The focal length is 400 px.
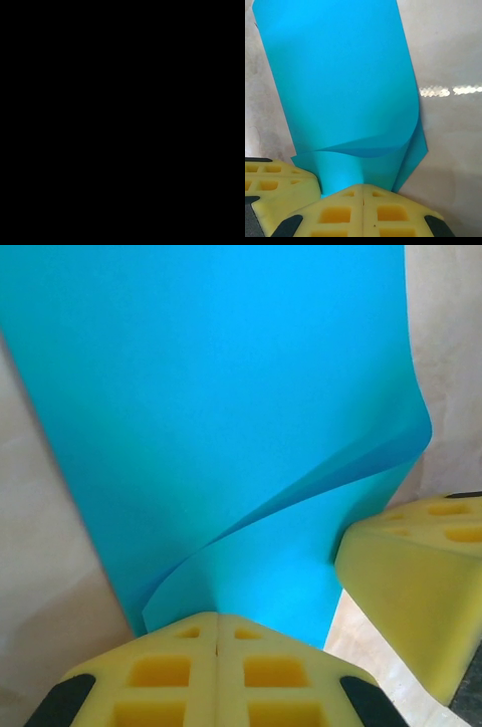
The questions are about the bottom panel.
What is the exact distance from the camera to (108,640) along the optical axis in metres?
0.08

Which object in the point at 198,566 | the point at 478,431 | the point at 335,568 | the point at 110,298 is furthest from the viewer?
the point at 478,431

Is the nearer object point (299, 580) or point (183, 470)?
point (183, 470)

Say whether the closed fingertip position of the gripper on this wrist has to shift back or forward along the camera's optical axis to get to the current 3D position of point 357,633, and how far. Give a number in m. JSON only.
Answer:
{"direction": "forward", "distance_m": 0.037}

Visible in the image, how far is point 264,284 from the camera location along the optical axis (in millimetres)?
78

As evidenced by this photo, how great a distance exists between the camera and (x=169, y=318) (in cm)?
6.9

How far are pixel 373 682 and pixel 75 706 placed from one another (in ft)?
0.15

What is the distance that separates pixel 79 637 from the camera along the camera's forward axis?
74mm

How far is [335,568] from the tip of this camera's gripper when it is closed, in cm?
3.9

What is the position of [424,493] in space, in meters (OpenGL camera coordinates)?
(0.060, -0.002, -0.133)

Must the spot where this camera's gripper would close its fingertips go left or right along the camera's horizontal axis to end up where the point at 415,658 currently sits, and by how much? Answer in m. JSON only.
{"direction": "right", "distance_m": 0.042}

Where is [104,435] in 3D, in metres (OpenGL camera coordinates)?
(-0.024, 0.009, -0.067)

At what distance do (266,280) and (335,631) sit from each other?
0.326 ft

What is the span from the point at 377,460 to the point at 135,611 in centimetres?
7.6

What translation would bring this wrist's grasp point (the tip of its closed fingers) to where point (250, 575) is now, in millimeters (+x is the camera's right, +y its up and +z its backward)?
(8, 14, -2)

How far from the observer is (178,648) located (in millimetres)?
72

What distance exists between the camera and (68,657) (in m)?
0.07

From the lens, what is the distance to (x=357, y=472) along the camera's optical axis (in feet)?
0.36

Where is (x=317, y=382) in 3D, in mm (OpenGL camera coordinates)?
(18, 24, -92)

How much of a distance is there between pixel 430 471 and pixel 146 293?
10.5 cm

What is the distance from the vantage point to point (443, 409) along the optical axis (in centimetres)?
12.7

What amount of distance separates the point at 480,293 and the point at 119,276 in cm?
11.2

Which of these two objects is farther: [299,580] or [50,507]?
[299,580]

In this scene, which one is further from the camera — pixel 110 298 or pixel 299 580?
pixel 299 580

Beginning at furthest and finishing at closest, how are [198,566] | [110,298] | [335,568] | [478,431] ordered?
[478,431], [335,568], [198,566], [110,298]

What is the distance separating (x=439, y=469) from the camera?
0.13m

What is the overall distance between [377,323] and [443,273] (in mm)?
30
